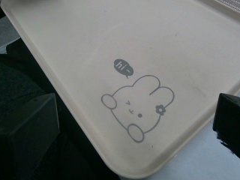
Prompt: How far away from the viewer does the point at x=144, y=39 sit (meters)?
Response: 0.234 m

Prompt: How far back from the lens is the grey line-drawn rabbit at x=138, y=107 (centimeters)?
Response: 18.5 cm

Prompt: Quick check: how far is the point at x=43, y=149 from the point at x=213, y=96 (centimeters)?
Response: 18.0 cm

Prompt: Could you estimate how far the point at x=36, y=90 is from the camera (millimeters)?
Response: 226 mm

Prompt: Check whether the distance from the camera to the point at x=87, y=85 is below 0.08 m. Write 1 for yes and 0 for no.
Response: 0

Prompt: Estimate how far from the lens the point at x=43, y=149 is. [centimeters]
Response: 7.6 cm

